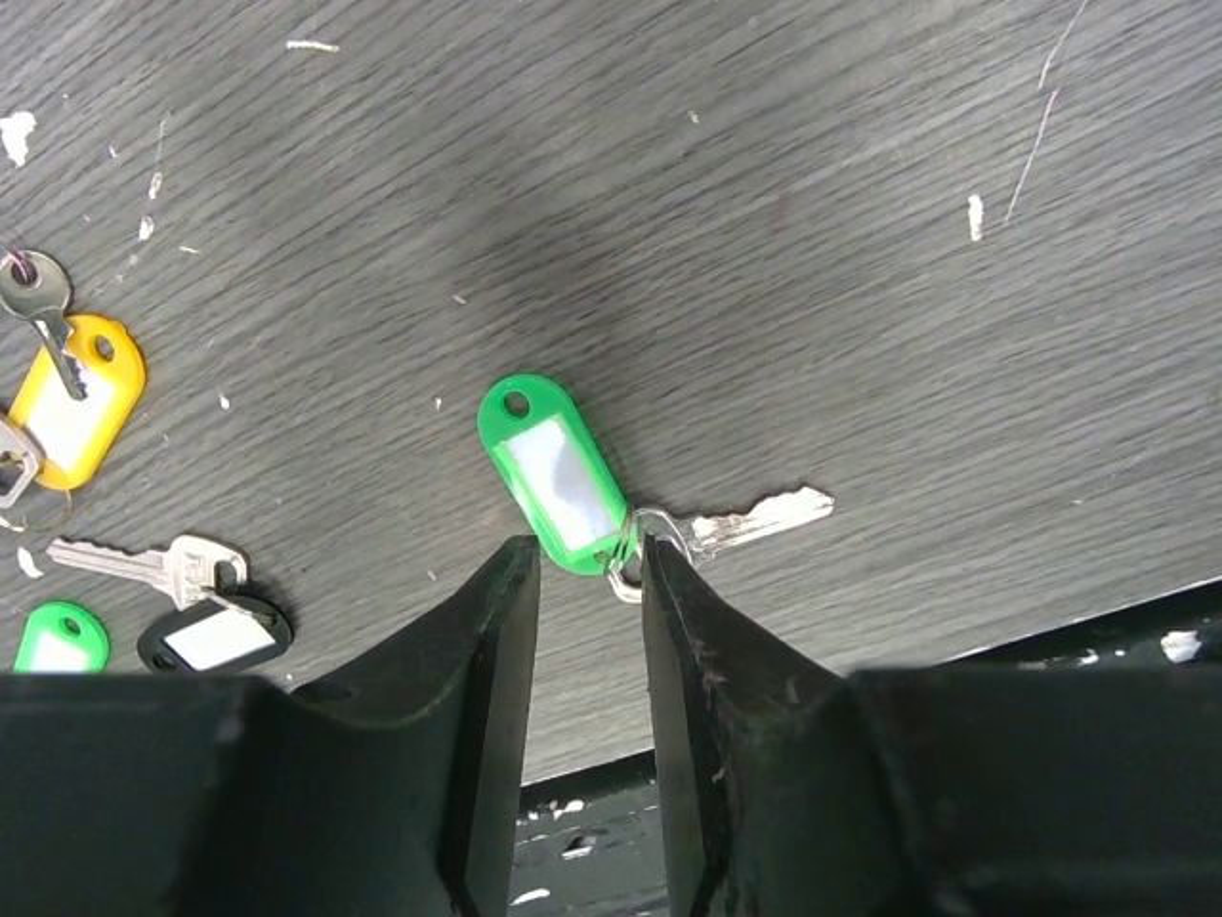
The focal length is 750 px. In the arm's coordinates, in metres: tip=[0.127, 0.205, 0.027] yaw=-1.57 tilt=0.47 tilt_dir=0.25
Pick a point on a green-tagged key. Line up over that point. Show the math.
Green-tagged key: at (541, 447)
Going straight down, the gripper lands at: (598, 524)
Gap right in the picture ≈ -0.012 m
Gap up in the picture ≈ 0.018 m
Picture right, in the arm's axes = (cos(yaw), sin(yaw)) = (cos(-1.57), sin(-1.57)) = (0.001, -1.000)
Picture up, in the arm's axes = (-sin(yaw), cos(yaw)) = (1.000, 0.001)
Move = gap right · picture right + gap up · picture up = -0.012 · (0.001, -1.000) + 0.018 · (1.000, 0.001) = (0.018, 0.012) m
Goal = tip + move = (0.127, 0.205) + (0.018, 0.012) = (0.145, 0.217) m
Length of the move = √(0.018² + 0.012²) = 0.022 m
Lined up before the move (within 0.02 m)? 0.022 ≥ 0.02, so no
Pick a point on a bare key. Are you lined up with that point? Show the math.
Bare key: at (180, 572)
Going straight down, the gripper lands at: (598, 524)
Gap right in the picture ≈ -0.105 m
Gap up in the picture ≈ -0.022 m
Picture right, in the arm's axes = (cos(yaw), sin(yaw)) = (cos(-1.57), sin(-1.57)) = (0.001, -1.000)
Picture up, in the arm's axes = (-sin(yaw), cos(yaw)) = (1.000, 0.001)
Move = gap right · picture right + gap up · picture up = -0.105 · (0.001, -1.000) + (-0.022) · (1.000, 0.001) = (-0.022, 0.105) m
Goal = tip + move = (0.127, 0.205) + (-0.022, 0.105) = (0.105, 0.310) m
Length of the move = √((-0.022)² + 0.105²) = 0.107 m
Lined up (within 0.02 m)? 0.107 ≥ 0.02, so no
